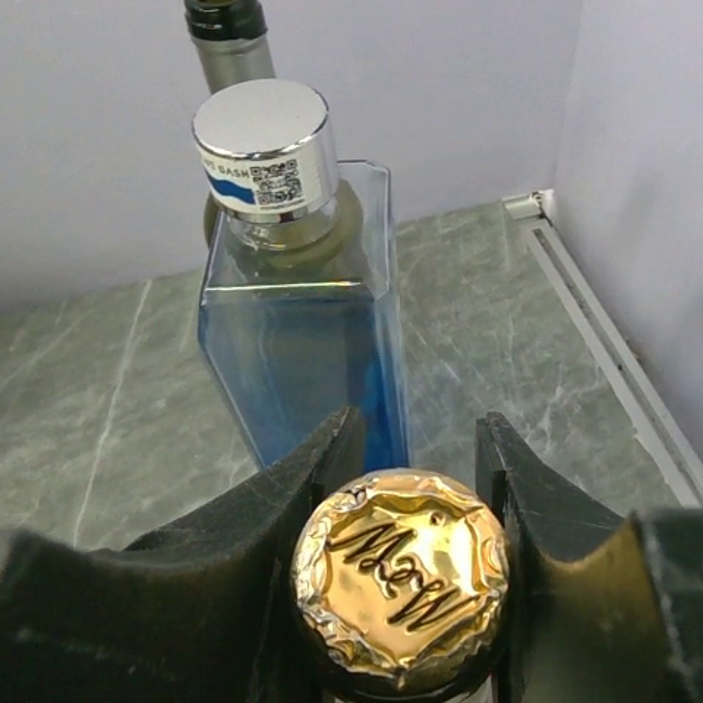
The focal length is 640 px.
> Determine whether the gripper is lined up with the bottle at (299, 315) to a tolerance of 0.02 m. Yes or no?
no
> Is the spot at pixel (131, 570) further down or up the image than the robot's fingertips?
down
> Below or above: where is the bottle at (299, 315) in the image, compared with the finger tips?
above
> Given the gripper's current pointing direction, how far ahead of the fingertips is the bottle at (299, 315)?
1.5 in
